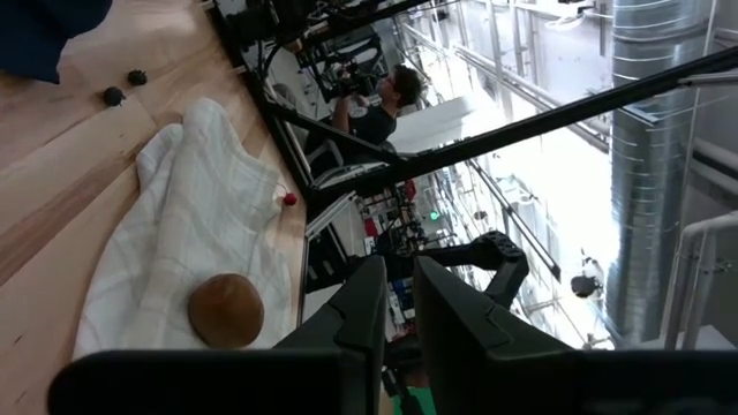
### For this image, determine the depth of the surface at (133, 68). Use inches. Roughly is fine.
roughly 14 in

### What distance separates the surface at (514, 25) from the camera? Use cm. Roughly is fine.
roughly 352 cm

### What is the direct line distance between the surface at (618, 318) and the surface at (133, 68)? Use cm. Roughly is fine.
roughly 408 cm

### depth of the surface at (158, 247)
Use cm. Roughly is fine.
roughly 27 cm

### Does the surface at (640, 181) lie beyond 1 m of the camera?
yes

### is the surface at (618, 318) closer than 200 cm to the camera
no

